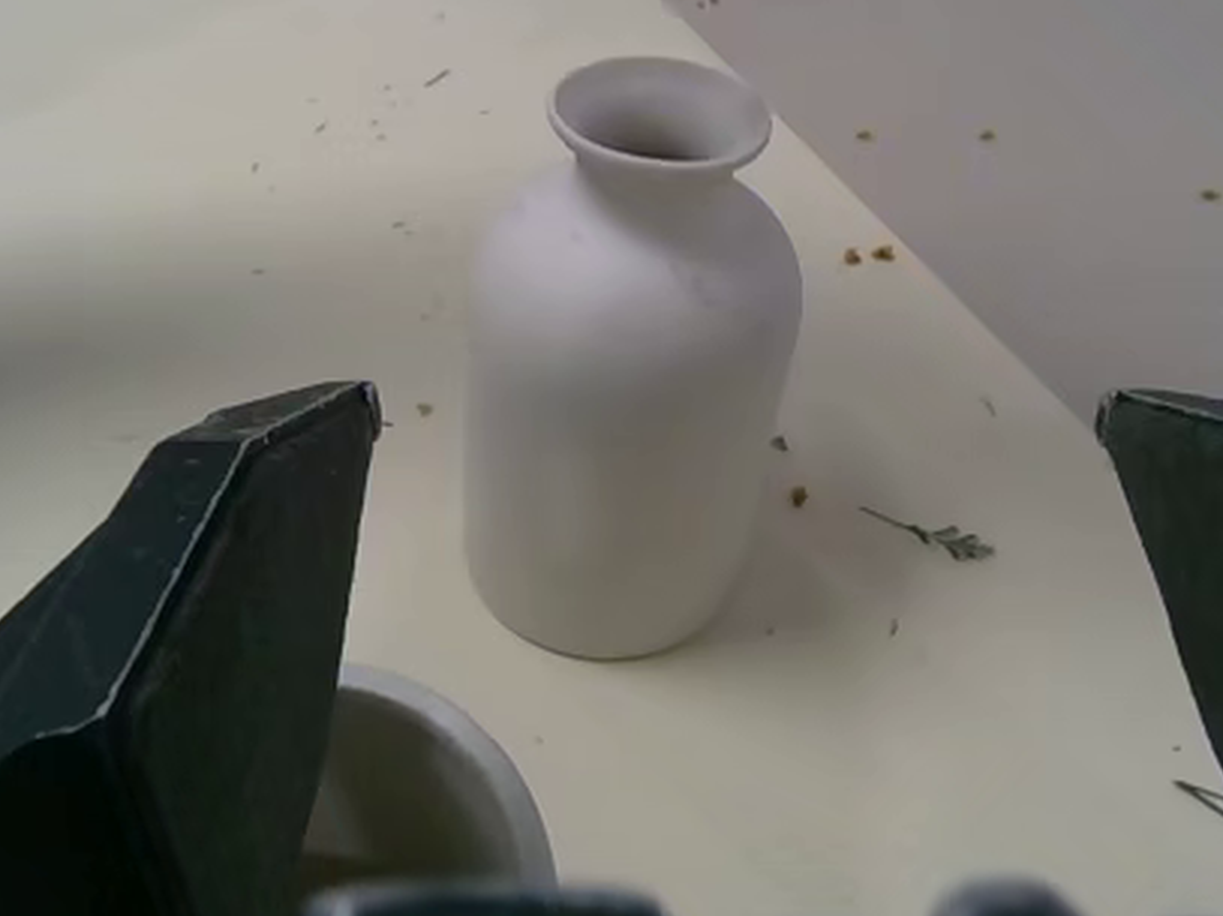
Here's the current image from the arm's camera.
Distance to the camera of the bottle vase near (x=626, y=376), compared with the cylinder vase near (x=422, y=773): farther.
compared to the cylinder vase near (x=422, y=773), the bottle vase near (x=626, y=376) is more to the right in this shot.
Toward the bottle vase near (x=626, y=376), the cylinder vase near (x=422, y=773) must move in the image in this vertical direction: up.
